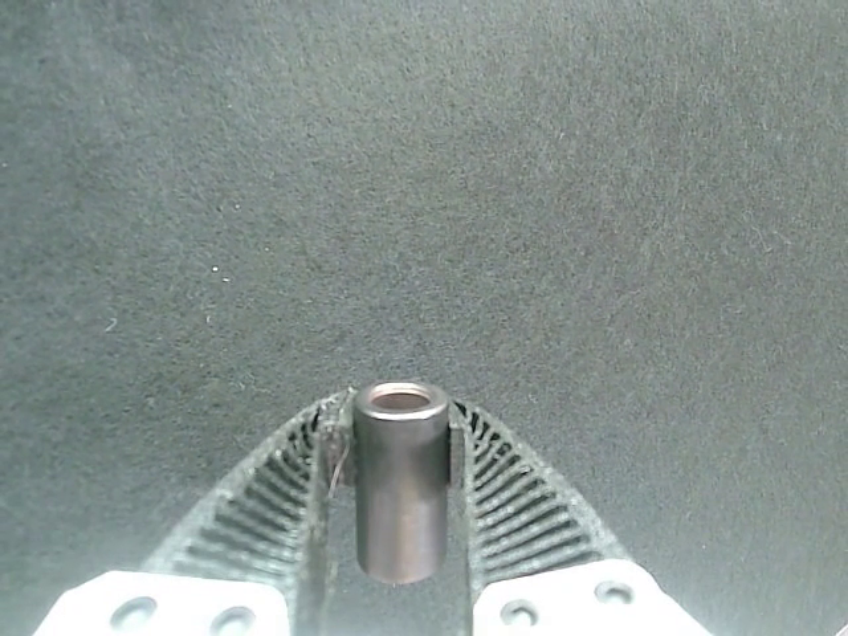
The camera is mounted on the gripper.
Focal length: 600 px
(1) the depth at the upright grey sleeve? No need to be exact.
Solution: 121 millimeters
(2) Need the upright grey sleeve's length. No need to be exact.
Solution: 41 millimeters
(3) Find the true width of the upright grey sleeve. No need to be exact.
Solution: 19 millimeters
